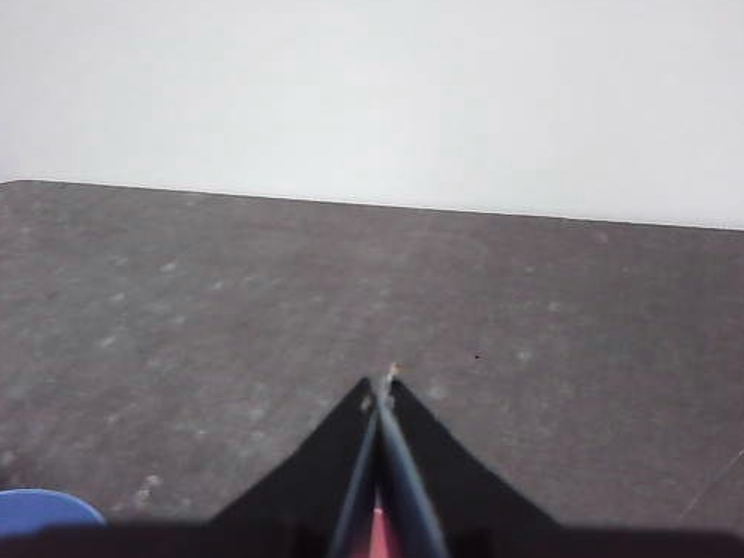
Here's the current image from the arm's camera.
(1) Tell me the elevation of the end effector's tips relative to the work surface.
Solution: 0.269 m
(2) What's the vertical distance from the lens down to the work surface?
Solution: 0.358 m
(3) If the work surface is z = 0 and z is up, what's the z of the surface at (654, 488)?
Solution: 0.000 m
